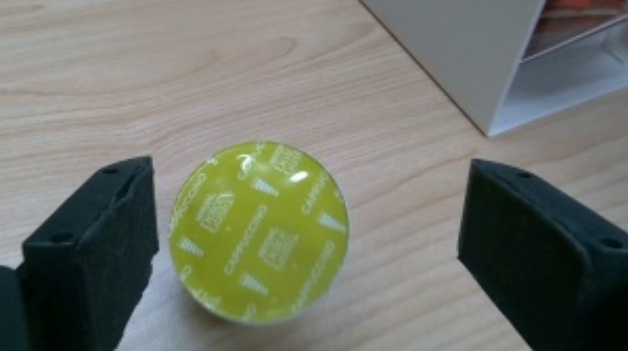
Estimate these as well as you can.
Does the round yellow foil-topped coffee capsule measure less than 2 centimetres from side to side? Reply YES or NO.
NO
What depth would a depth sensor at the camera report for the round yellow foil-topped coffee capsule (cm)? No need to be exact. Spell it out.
twelve centimetres
